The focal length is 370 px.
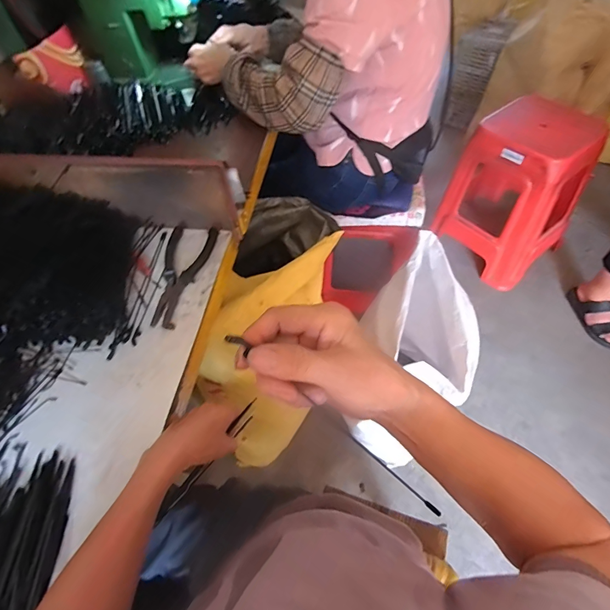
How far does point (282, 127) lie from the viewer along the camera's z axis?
753 millimetres

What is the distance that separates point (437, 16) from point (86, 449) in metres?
0.86

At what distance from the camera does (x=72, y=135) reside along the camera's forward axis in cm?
72.8

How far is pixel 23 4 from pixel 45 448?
3.205ft

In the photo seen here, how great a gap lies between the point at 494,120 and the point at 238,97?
963 millimetres

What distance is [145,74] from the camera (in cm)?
91.1

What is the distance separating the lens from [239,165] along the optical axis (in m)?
0.70

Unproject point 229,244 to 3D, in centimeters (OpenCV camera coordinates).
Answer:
(-12.2, -9.7, 59.6)

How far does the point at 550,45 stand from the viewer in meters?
1.46

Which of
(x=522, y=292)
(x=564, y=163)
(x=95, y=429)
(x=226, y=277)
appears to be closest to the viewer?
(x=95, y=429)

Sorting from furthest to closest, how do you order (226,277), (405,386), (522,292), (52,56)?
(522,292) → (52,56) → (226,277) → (405,386)

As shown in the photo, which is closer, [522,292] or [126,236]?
[126,236]

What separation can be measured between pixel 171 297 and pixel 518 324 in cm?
119.8

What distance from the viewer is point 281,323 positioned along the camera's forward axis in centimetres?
23.8

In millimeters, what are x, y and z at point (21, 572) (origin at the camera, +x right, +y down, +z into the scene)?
(-261, 246, 342)

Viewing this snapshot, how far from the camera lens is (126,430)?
0.42 m

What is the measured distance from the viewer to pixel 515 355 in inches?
48.92

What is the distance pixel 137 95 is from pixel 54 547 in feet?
2.81

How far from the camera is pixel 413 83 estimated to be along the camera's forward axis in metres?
0.71

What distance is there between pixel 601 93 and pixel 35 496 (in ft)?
6.91

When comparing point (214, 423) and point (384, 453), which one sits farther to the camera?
point (384, 453)

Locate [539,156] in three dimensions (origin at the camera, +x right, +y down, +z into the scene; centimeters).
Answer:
(70.1, -44.5, 111.0)

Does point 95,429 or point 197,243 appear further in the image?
point 197,243
